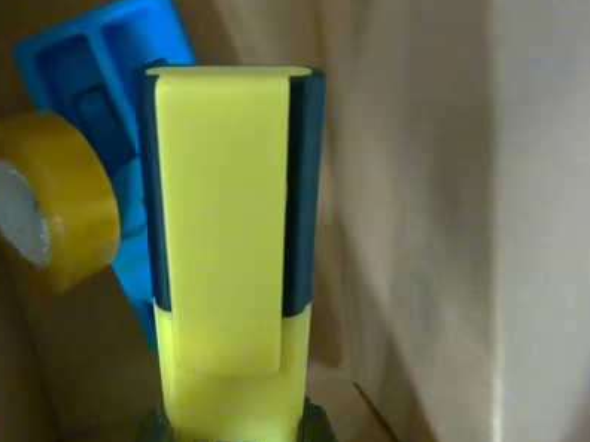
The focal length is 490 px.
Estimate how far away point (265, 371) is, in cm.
7.6
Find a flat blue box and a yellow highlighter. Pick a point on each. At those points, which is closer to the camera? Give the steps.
Flat blue box: pixel (88, 61), depth ≈ 15.4 cm
Yellow highlighter: pixel (224, 241), depth ≈ 6.9 cm
Comparison: 6.9 < 15.4
Closer: yellow highlighter
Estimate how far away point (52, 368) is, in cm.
19.6
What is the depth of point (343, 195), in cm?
19.1
